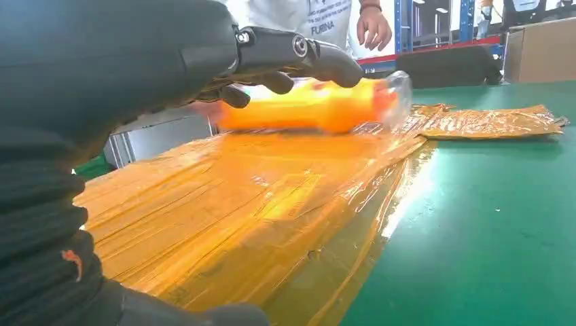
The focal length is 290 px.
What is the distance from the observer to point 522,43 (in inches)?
23.13

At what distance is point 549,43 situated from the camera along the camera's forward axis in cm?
56.5

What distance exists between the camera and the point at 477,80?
0.701 meters
